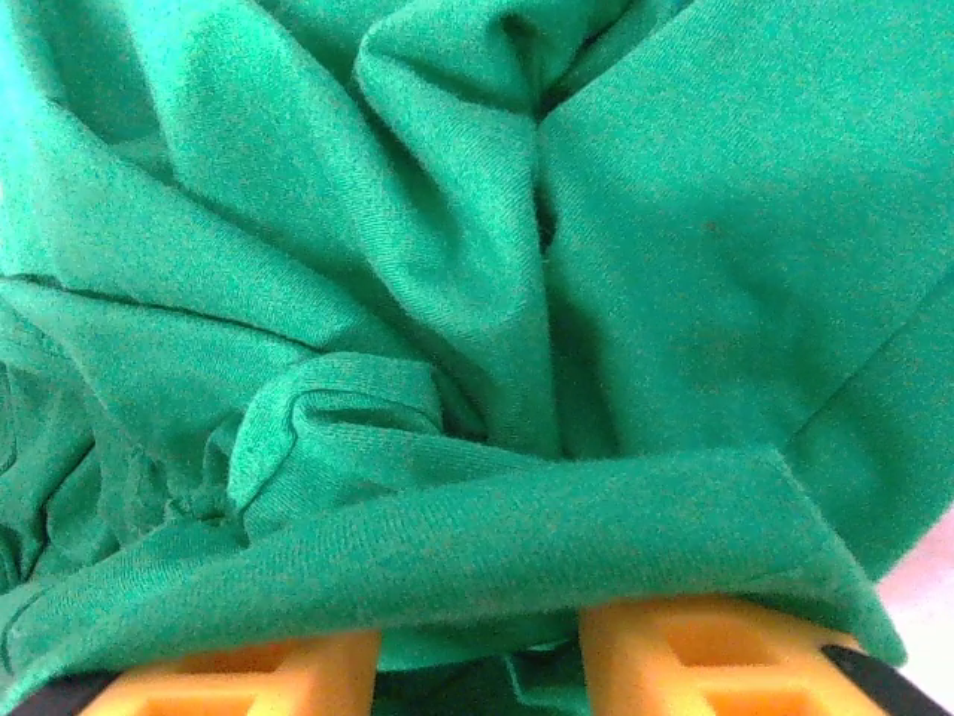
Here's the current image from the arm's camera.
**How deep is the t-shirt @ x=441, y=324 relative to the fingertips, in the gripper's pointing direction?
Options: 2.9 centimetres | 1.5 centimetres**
2.9 centimetres

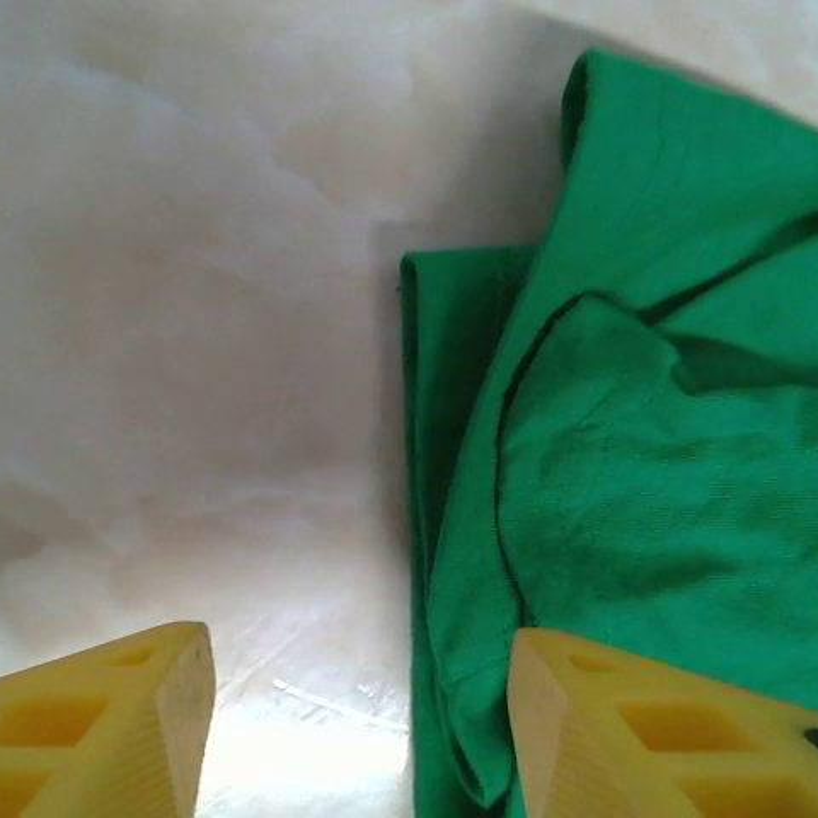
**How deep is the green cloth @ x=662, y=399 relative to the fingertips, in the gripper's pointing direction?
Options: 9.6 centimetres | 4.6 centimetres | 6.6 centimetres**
4.6 centimetres

